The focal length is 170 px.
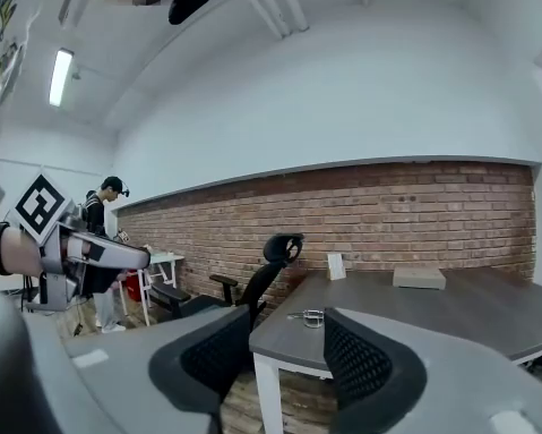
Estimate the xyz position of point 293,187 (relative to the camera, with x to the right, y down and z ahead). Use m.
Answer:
(0.158, -0.209, 1.189)

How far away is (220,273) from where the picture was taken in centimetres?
146.4

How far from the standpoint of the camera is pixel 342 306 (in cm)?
53.6

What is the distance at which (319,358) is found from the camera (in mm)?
299

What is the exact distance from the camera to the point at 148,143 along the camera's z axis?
1.990 m

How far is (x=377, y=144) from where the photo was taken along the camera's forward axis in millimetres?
826

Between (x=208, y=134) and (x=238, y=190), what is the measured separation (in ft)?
1.959

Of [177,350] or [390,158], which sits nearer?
[177,350]

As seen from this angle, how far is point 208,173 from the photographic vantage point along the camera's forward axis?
54.88 inches

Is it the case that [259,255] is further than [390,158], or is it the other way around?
[259,255]

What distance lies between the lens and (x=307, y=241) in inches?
44.34

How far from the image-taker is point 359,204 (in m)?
0.984

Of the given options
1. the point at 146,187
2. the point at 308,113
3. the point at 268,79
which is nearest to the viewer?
the point at 308,113

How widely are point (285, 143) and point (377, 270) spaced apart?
3.300ft

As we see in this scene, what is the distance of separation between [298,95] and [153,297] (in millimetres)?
2859

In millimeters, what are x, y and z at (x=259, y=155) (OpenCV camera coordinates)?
(-82, -429, 1170)

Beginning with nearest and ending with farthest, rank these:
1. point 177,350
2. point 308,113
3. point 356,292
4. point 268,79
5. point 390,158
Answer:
point 177,350
point 356,292
point 390,158
point 308,113
point 268,79

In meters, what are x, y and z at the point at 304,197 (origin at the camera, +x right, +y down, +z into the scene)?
(0.232, -0.134, 1.150)

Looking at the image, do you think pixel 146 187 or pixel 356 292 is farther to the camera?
pixel 146 187

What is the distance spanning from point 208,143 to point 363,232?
1.422m

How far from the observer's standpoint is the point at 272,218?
125.5 centimetres

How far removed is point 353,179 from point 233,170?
85.6 cm

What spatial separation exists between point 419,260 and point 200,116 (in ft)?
6.982
